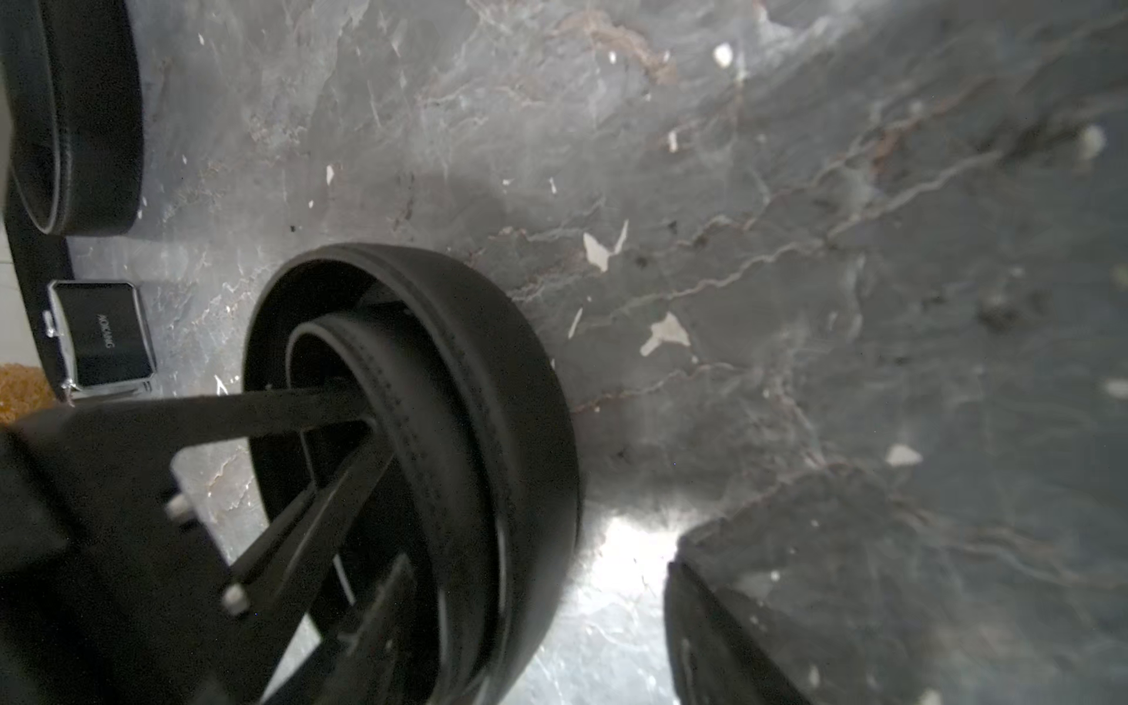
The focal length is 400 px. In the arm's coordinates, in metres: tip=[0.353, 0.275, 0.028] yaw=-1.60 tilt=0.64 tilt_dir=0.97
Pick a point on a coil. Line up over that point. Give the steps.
Coil: at (489, 390)
Where the gripper would land: (566, 558)
Offset right in the image ≈ -0.010 m
Offset up in the image ≈ 0.044 m
Image right, in the arm's axes = (cos(yaw), sin(yaw)) = (cos(-1.60), sin(-1.60)) = (-0.029, -1.000)
Image up, in the arm's axes = (-sin(yaw), cos(yaw)) = (1.000, -0.029)
Move = offset right × image right + offset up × image up = -0.010 × (-0.029, -1.000) + 0.044 × (1.000, -0.029) = (0.044, 0.009) m
Goal = tip + move = (0.353, 0.275) + (0.044, 0.009) = (0.397, 0.284) m
Distance to move = √(0.044² + 0.009²) = 0.045 m
Lined up to begin with (within 0.02 m)? 0.045 ≥ 0.02, so no
